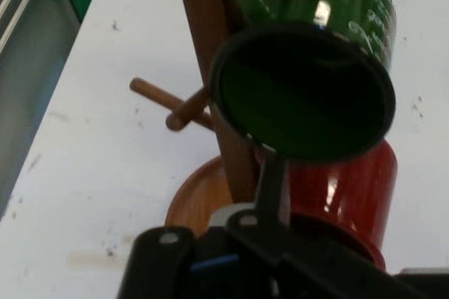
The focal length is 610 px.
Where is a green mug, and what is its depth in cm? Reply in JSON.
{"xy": [319, 65], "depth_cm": 36.1}
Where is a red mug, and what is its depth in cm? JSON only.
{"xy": [339, 192], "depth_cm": 37.3}
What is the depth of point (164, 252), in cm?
11.7
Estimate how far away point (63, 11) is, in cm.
103.6
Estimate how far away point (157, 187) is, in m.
0.533
